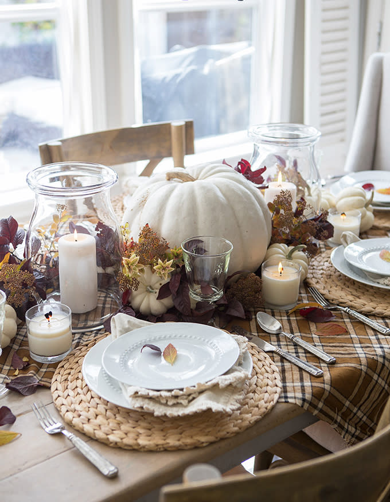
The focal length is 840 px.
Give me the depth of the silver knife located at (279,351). I'd estimate 146.0 centimeters.
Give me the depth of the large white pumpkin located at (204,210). I'd estimate 161.5 centimeters.
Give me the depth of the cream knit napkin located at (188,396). I'd estimate 129.9 centimeters.
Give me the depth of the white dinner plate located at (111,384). I'd estimate 133.9 centimeters.
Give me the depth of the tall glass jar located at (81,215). I'd estimate 154.6 centimeters.
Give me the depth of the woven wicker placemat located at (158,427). I'd estimate 127.2 centimeters.
